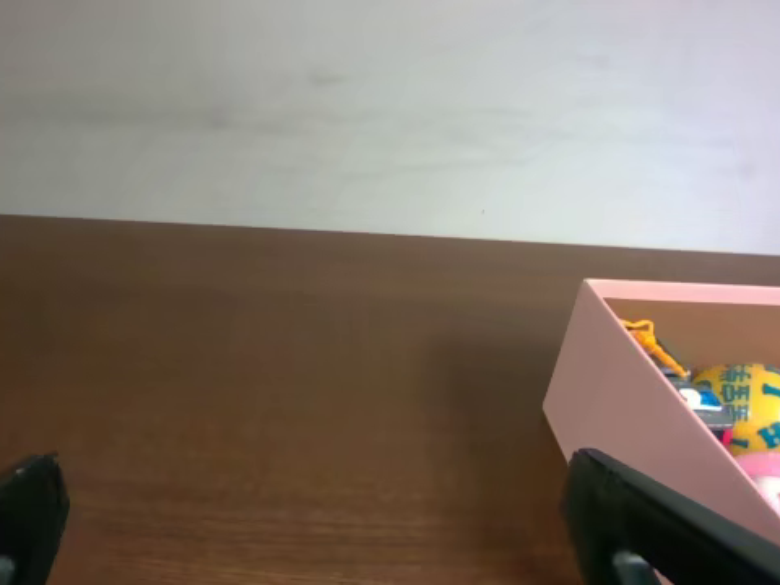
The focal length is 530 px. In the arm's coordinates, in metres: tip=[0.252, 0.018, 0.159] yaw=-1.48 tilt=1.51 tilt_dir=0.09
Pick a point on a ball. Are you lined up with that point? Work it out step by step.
Ball: pixel (774, 407)
Spot straight below the gripper: below the image
Offset right in the image: about 0.252 m
Offset up in the image: about 0.154 m
Image right, in the arm's axes = (cos(yaw), sin(yaw)) = (cos(-1.48), sin(-1.48)) = (0.091, -0.996)
Image up, in the arm's axes = (-sin(yaw), cos(yaw)) = (0.996, 0.091)
Move = offset right * image right + offset up * image up = 0.252 * (0.091, -0.996) + 0.154 * (0.996, 0.091) = (0.176, -0.237) m
Target = tip + move = (0.252, 0.018) + (0.176, -0.237) = (0.428, -0.219) m
Distance to move = sqrt(0.176^2 + (-0.237)^2) = 0.295 m
Lined up (within 0.02 m)? 0.295 >= 0.02, so no
